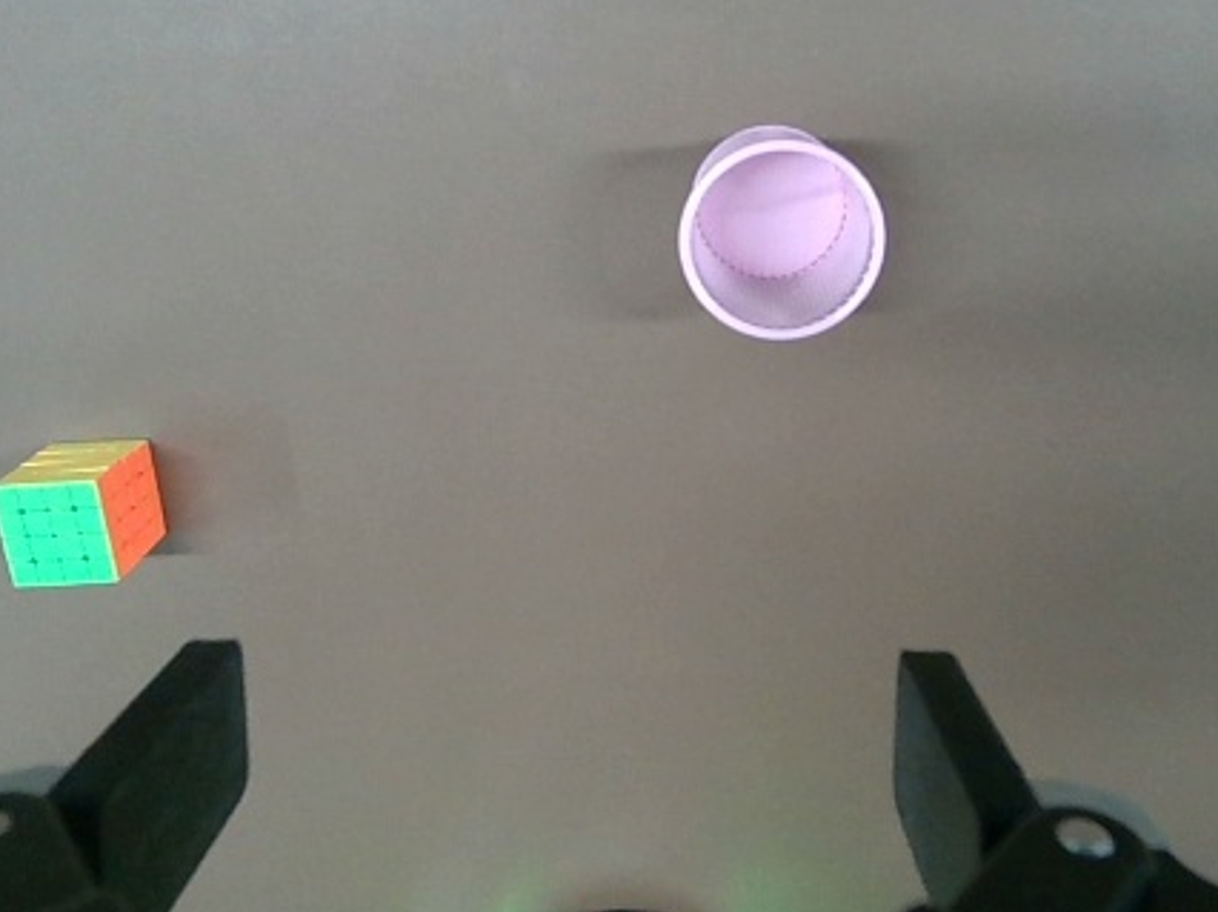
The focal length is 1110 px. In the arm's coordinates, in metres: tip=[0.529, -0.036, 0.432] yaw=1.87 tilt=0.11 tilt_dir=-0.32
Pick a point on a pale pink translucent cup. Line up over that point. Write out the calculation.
Pale pink translucent cup: pixel (781, 238)
Spot straight below the gripper: (674, 269)
Offset right in the image ≈ 0.057 m
Offset up in the image ≈ 0.017 m
Image right, in the arm's axes = (cos(yaw), sin(yaw)) = (cos(1.87), sin(1.87)) = (-0.295, 0.956)
Image up, in the arm's axes = (-sin(yaw), cos(yaw)) = (-0.956, -0.295)
Move = offset right · image right + offset up · image up = 0.057 · (-0.295, 0.956) + 0.017 · (-0.956, -0.295) = (-0.033, 0.049) m
Target = tip + move = (0.529, -0.036) + (-0.033, 0.049) = (0.496, 0.013) m
Length of the move = √((-0.033)² + 0.049²) = 0.059 m
Already lined up (within 0.02 m)? 0.059 ≥ 0.02, so no
